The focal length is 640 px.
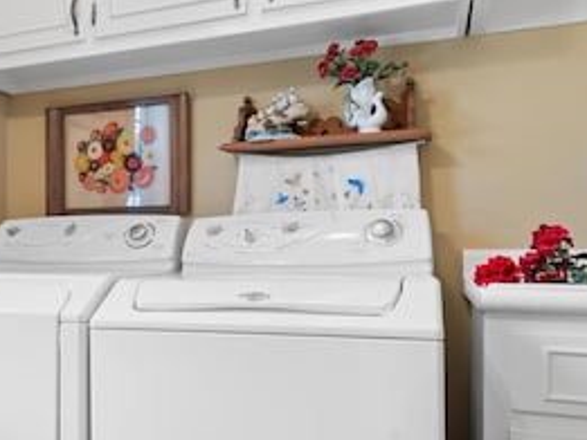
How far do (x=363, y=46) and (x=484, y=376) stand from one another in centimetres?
104

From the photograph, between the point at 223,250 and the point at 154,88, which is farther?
the point at 154,88

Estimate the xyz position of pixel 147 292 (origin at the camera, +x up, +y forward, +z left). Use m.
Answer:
(-0.17, 1.49, 0.35)

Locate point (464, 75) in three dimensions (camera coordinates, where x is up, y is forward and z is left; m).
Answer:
(0.44, 2.14, -0.49)

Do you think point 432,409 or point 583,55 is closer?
point 432,409

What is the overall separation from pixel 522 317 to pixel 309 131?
949 millimetres

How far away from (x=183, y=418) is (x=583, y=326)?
82cm

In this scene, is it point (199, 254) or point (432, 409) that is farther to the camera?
point (199, 254)

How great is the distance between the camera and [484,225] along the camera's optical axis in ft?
6.95

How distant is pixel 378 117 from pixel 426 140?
172 mm

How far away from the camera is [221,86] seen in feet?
7.47

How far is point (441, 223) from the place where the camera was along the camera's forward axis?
2.14 metres

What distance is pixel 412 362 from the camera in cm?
132

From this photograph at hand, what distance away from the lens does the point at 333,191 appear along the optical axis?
2144 mm

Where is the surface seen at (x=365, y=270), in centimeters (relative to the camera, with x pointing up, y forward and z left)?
(-14, 186, -18)

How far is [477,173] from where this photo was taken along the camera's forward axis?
2129 millimetres

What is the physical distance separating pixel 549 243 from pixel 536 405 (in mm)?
382

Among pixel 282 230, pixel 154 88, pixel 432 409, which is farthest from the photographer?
pixel 154 88

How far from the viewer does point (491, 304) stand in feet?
4.65

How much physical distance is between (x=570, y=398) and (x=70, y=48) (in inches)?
65.4

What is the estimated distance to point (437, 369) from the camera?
1316 mm

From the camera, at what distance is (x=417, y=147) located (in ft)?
6.95

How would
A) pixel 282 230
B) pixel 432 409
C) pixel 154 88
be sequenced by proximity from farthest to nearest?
1. pixel 154 88
2. pixel 282 230
3. pixel 432 409
